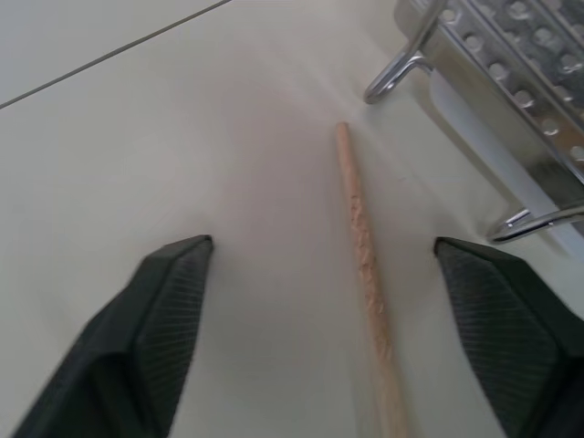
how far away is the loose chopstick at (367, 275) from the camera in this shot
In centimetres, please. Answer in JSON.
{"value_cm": 9.7}
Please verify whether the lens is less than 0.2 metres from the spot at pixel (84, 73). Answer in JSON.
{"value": true}
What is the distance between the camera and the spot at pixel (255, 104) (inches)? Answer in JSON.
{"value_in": 4.4}
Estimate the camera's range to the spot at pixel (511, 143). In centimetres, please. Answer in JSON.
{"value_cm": 8.5}
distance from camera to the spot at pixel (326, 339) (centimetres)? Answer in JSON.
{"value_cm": 9.5}
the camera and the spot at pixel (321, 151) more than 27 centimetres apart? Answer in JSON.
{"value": false}
